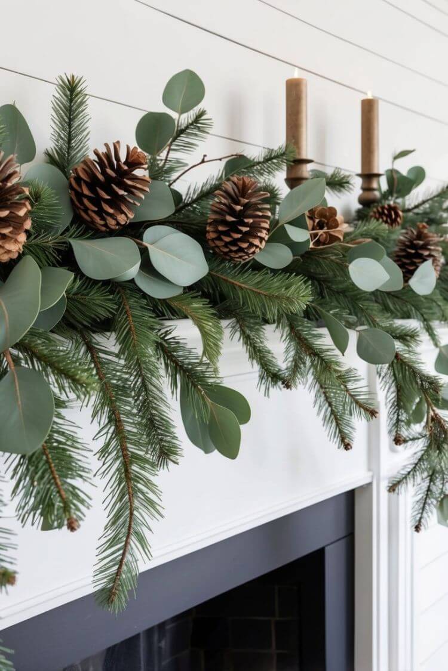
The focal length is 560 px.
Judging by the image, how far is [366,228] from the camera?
85cm

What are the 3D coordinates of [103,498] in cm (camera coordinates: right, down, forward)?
(-14, 19, 67)

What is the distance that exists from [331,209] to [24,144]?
1.33ft

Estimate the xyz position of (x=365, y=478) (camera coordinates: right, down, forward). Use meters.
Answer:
(0.26, 0.26, 1.04)

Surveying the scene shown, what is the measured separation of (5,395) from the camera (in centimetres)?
37

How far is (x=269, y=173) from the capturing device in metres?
0.78

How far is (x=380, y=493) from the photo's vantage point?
1.06 m

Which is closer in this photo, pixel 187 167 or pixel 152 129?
pixel 152 129

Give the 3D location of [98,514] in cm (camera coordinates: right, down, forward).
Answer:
(-15, 21, 66)

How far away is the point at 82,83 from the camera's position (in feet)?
2.19

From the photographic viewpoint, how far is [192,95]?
68 centimetres

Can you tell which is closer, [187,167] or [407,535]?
[187,167]

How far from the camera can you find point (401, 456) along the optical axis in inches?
44.1

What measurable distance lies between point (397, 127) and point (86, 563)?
1.07 metres

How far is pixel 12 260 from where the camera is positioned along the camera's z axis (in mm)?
511

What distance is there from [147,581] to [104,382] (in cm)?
39

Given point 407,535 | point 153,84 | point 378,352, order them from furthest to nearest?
1. point 407,535
2. point 153,84
3. point 378,352

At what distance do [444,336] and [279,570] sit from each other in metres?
0.57

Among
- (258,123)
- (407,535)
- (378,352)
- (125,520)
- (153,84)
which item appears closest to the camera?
(125,520)

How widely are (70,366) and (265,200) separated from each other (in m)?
0.48

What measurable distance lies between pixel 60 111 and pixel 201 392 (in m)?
0.34

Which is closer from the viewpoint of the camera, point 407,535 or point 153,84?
point 153,84

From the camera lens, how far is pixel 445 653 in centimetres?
123
